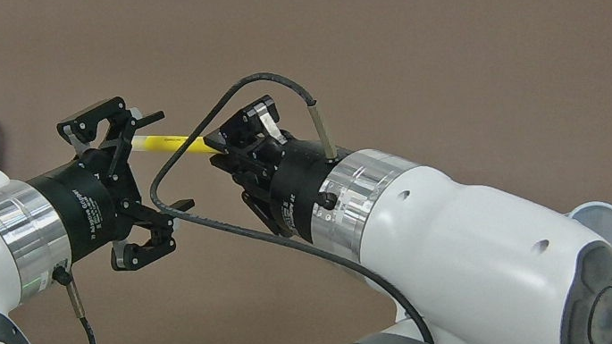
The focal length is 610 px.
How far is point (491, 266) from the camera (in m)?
0.318
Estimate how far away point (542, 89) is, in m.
0.912
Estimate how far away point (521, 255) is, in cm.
31.1
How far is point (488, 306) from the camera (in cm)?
32.0
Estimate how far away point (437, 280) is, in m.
0.340
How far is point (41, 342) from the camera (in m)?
0.854
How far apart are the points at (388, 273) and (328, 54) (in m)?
0.614
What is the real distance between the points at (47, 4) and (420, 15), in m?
0.565
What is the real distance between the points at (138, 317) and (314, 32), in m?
0.496
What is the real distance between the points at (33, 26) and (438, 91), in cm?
61.7
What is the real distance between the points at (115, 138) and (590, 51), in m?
0.756
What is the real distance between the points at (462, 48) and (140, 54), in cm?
48.6
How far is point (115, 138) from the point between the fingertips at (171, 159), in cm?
7.6
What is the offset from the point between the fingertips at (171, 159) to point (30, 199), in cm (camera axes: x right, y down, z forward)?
-8.1, 4.3, -15.8
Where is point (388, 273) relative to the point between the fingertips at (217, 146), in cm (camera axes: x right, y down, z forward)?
11.9, 10.0, -19.9
